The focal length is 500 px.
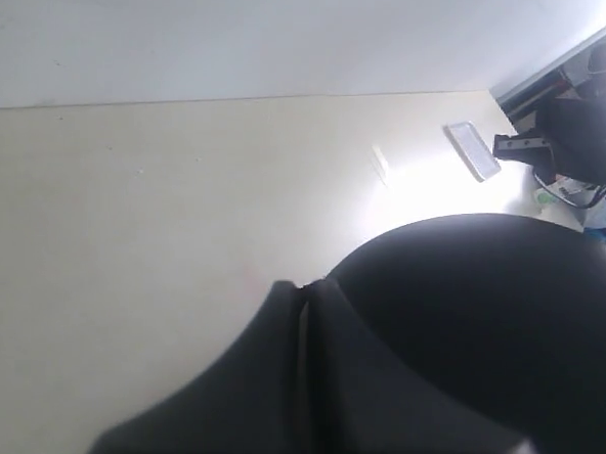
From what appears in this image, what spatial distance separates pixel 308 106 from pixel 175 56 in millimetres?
363

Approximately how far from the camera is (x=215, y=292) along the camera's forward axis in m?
0.545

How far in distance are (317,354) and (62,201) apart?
0.449 metres

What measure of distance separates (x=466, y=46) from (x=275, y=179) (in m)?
0.674

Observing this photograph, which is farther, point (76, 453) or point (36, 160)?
point (36, 160)

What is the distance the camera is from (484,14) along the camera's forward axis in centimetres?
98.8

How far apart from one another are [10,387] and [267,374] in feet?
1.247

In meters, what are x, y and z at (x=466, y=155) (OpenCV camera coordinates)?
(0.428, -0.187, 1.314)

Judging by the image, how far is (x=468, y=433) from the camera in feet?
0.191

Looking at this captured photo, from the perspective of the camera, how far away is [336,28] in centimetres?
69.6

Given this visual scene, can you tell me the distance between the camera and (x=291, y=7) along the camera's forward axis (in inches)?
22.95

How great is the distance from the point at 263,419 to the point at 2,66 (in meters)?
0.482

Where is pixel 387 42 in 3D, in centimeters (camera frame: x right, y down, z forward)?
(14.4, -31.4, 84.6)

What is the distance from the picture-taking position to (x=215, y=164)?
64.6 centimetres

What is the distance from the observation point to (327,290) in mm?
108

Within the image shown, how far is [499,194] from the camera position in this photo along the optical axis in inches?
52.53

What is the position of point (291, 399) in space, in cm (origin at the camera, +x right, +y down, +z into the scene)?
(-0.2, 2.3, 7.0)

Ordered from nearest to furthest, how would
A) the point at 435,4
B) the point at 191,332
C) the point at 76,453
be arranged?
the point at 76,453 → the point at 191,332 → the point at 435,4

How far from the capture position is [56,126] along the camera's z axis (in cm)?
51.5

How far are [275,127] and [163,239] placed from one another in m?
0.320

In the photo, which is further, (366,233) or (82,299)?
(366,233)

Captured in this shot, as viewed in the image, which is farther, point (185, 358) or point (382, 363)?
point (185, 358)

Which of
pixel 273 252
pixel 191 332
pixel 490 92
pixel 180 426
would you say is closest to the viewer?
pixel 180 426
